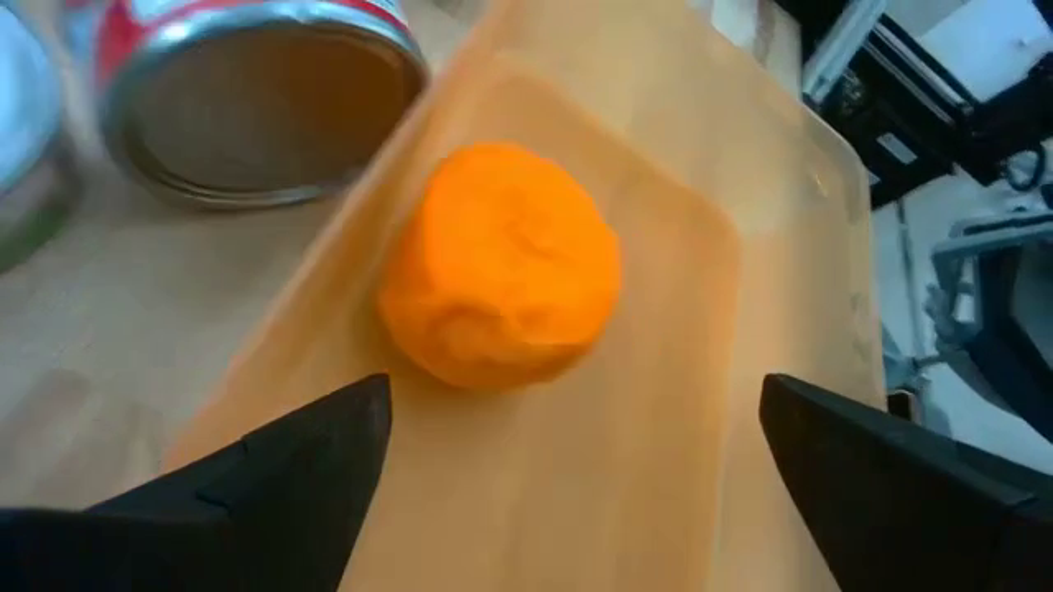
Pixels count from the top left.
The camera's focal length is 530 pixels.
Prompt: Please work out how wide the orange fruit at (500, 268) is. Roughly is fine.
Response: 61 mm.

Prompt: Give me the range from the camera to the flat translucent orange tray at (691, 410). Roughly is fine.
Response: 231 mm.

Prompt: how far away is the red can at (247, 74) from the flat translucent orange tray at (691, 410)
Roughly is fine.
Response: 200 mm.

